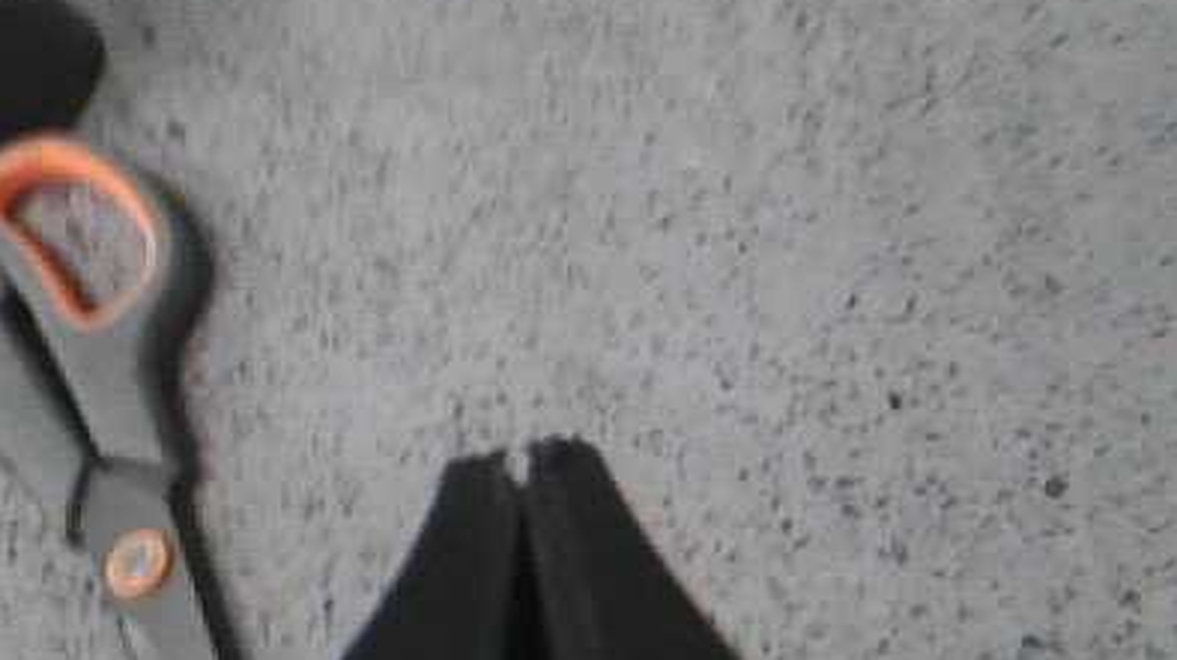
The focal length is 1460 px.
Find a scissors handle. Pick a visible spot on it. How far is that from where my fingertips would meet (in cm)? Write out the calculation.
Where the fingertips would meet: at (539, 560), depth ≈ 11.7 cm
Scissors handle: at (112, 344), depth ≈ 27.8 cm
Forward = object depth − fingertip depth = 27.8 − 11.7 = 16.1 cm
Right of the fingertips ≈ -8.0 cm
Down from the fingertips ≈ 0.3 cm
Straight-line distance = √(forward² + right² + down²) = √(16.1² + (-8.0)² + 0.3²) = 18.0 cm
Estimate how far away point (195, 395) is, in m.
0.28
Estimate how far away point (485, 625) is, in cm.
8.6
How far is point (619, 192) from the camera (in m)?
0.28
